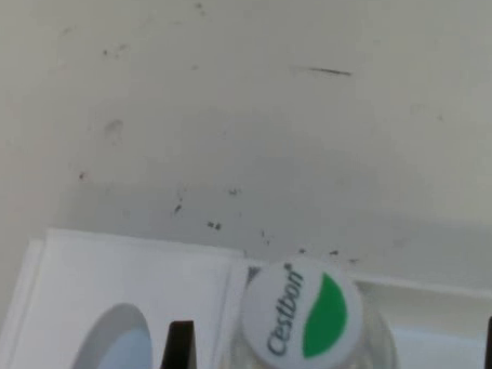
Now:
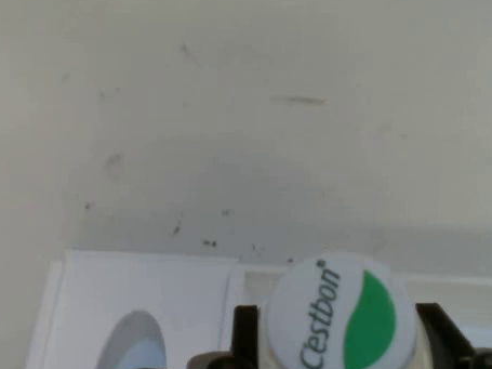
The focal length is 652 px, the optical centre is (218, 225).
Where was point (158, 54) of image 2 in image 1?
[169, 10]
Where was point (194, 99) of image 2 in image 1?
[206, 62]
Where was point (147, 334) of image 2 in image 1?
[134, 329]
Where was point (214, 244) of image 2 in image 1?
[218, 226]
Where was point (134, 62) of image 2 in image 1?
[143, 17]
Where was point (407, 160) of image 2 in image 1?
[441, 147]
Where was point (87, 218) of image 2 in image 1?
[79, 189]
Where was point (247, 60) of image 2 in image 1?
[267, 22]
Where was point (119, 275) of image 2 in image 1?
[105, 261]
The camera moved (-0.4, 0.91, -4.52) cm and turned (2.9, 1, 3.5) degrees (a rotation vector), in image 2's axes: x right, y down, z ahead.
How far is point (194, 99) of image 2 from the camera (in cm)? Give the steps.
Match in image 1: (206, 62)
Lens distortion: small
Without the rotation = (206, 62) rotated by (-2.9, -1, -3.5) degrees = (186, 98)
Disparity in x = 186 - 194 = -8 px, too small to triangulate
Depth by eye: about 49.1 cm
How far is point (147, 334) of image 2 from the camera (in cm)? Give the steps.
Match in image 1: (134, 329)
Lens distortion: small
Without the rotation = (134, 329) rotated by (-2.9, -1, -3.5) degrees = (129, 369)
Disparity in y = 369 - 334 = 35 px
Pixels from centre = 369 - 225 = 144 px
Depth = (focal length * move down - pixels from centre * move ahead) / disparity = (652 * 0.91 - 144 * (-4.52)) / 35 = (593.32 - (-650.88)) / 35 = 1244.2 / 35 = 35.5 cm
